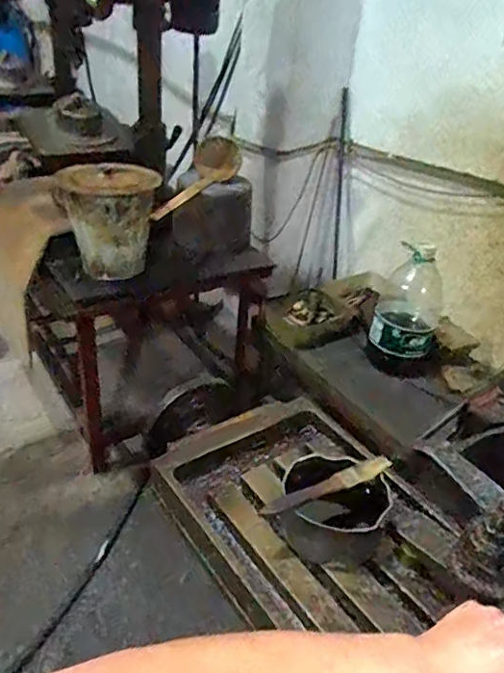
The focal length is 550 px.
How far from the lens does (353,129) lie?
2.031 meters

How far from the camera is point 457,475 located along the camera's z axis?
0.642 m

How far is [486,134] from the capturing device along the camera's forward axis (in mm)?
1724

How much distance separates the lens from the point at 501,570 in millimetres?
466

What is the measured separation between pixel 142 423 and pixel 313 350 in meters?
0.610

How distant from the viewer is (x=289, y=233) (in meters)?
2.286

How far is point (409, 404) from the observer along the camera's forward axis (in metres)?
1.542

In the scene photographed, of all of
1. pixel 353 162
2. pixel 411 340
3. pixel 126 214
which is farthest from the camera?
pixel 353 162

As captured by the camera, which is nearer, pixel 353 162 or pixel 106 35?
pixel 106 35

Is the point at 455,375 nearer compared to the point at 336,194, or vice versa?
the point at 455,375

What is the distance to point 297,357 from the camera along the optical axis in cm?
166.6

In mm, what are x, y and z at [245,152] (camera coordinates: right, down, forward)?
(-25, -748, 2237)

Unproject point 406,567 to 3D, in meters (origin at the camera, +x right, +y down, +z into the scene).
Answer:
(0.154, 0.231, 0.543)

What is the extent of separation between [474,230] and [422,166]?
0.349 meters

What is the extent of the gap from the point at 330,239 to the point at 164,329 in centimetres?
81.1

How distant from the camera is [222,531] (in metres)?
0.593

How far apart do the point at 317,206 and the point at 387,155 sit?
356 mm

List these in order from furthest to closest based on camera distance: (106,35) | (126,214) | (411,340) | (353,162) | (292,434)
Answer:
(353,162) → (106,35) → (411,340) → (126,214) → (292,434)

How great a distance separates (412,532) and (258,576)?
0.534ft

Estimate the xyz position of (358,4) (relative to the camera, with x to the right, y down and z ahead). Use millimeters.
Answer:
(363, -1133, 1881)

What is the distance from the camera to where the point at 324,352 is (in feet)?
5.381

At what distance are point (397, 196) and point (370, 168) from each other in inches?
5.74

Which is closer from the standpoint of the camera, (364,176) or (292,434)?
(292,434)
